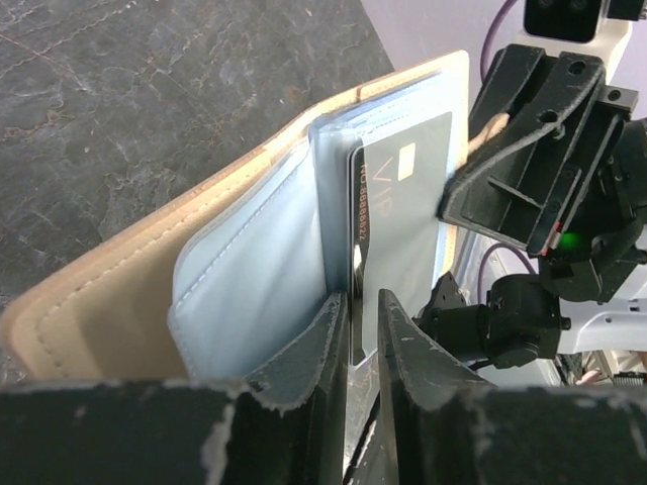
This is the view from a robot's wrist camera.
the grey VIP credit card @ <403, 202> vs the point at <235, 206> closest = point at <235, 206>
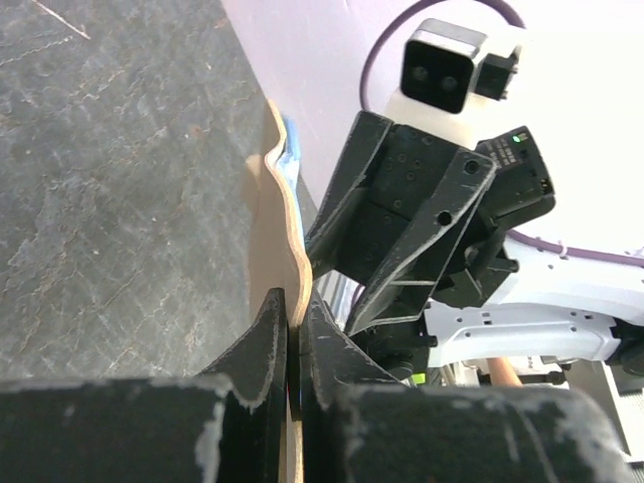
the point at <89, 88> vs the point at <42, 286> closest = point at <42, 286>
